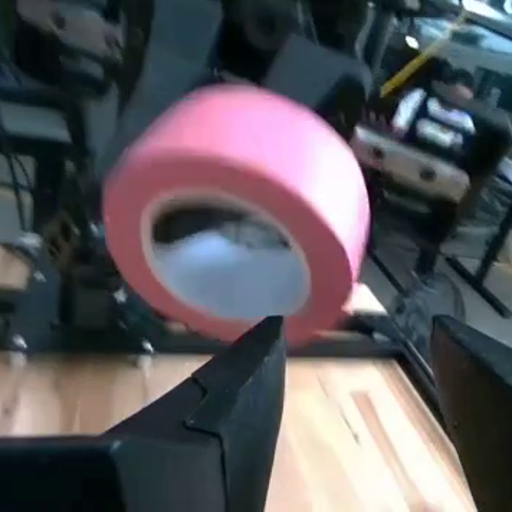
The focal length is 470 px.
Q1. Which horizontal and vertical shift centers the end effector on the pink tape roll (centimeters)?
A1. 2.7 left, 4.2 up

